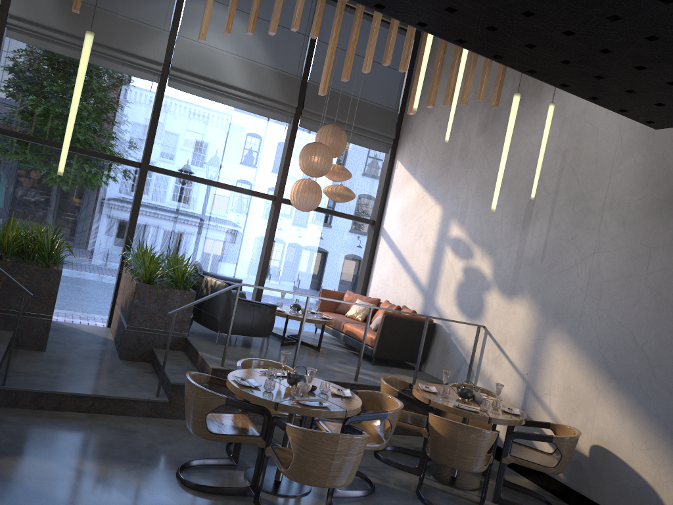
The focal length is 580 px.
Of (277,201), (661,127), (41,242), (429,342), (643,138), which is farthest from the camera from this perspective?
(277,201)

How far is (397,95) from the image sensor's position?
9.92 meters

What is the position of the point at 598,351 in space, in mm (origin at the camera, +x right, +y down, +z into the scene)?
(2517, 951, 5602)

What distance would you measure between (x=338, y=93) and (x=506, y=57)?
8640 mm

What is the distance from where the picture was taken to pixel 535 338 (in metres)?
6.35

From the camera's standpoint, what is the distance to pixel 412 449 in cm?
624

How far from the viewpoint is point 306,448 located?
3692 mm

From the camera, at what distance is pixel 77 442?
180 inches

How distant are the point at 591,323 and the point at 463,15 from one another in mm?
5397

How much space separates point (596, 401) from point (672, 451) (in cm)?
82

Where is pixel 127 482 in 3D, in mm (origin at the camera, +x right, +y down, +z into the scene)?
(-1466, 1614, 4083)

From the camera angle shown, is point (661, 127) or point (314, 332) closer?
point (661, 127)

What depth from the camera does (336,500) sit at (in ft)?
14.9

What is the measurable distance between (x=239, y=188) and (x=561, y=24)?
27.1ft

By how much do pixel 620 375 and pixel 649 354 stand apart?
349 mm

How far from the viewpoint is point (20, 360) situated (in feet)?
19.1

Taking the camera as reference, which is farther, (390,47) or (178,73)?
(178,73)

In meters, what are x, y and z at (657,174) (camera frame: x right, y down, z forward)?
(2.97, -0.72, 5.40)

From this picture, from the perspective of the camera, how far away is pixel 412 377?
745 centimetres

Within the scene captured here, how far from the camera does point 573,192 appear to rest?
20.5 ft

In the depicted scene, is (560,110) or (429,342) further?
(429,342)

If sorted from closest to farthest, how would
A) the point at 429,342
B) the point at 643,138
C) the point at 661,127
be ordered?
the point at 661,127, the point at 643,138, the point at 429,342

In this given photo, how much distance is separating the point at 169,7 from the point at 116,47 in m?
0.98
